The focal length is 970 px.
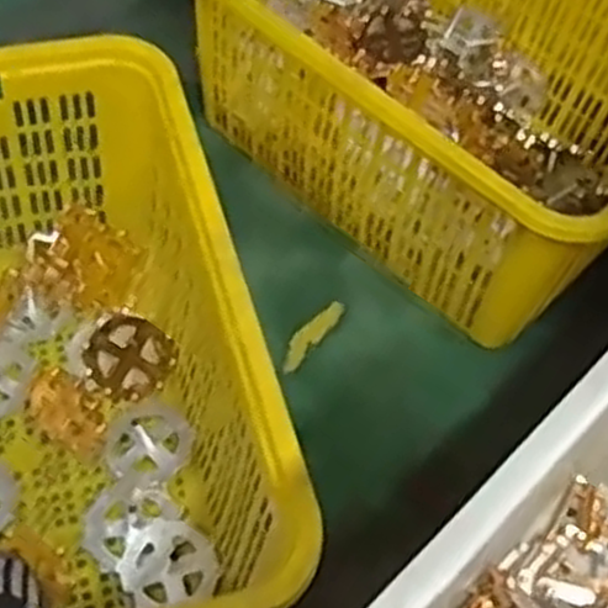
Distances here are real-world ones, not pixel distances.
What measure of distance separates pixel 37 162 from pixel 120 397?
37.2 cm

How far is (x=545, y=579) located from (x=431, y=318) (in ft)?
2.839

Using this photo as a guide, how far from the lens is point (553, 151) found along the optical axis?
1659 millimetres

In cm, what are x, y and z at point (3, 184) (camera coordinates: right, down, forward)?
(-45.5, -18.1, 145.1)

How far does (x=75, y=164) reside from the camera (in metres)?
1.444

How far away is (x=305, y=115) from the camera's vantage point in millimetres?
1489

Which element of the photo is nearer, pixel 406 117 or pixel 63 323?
pixel 406 117

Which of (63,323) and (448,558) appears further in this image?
(63,323)

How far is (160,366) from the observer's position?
4.647 feet

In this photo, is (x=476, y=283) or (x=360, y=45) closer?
(x=476, y=283)

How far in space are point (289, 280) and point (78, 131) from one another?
43.7 centimetres

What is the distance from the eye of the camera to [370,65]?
65.34 inches

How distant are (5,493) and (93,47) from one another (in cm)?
62.4

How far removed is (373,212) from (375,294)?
0.133 metres

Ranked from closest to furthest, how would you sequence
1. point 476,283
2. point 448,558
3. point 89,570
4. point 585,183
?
point 448,558 → point 89,570 → point 476,283 → point 585,183

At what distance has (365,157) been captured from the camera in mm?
1450

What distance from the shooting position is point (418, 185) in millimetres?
1405

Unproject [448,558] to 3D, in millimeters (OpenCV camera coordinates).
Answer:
(60, 106, 413)

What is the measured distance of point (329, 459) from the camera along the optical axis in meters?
1.517

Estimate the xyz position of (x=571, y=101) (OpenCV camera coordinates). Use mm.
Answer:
(468, -355, 1705)

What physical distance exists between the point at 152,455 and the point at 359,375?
348 millimetres

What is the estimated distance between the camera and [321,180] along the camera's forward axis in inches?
61.42

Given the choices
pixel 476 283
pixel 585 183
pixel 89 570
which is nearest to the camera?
pixel 89 570
